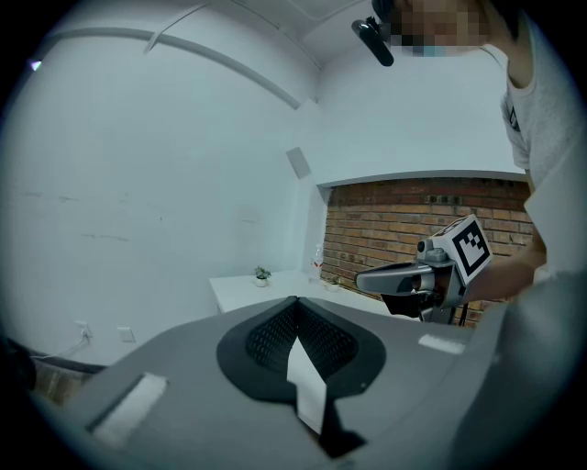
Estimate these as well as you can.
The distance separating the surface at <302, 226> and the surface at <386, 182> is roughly 25 in.
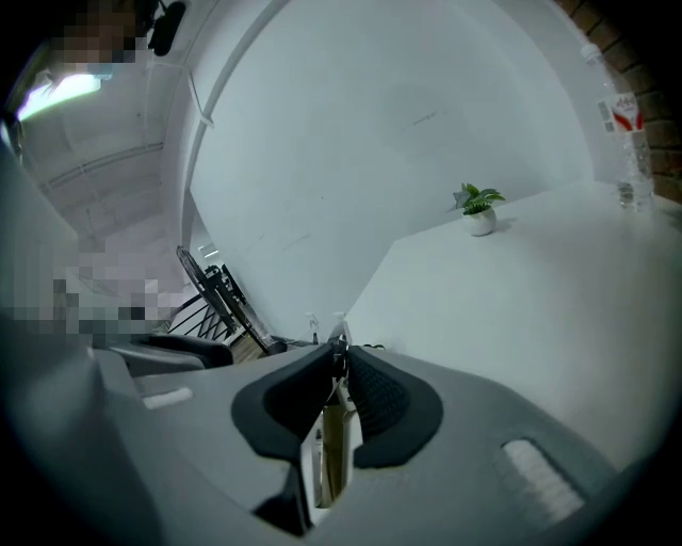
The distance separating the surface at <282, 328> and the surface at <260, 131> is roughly 61 in.
